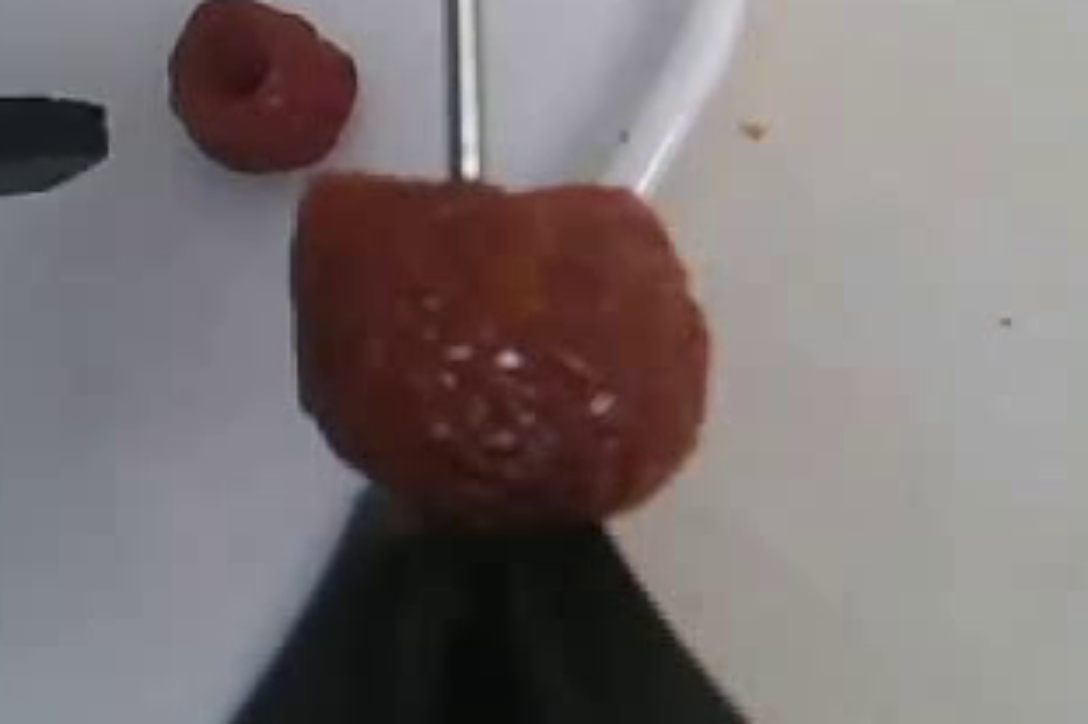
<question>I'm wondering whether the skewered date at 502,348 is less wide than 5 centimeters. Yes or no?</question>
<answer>Yes.</answer>
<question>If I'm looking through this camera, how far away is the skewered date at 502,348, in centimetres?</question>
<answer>The distance between the camera and the skewered date at 502,348 comes out to 9.9 centimeters.</answer>
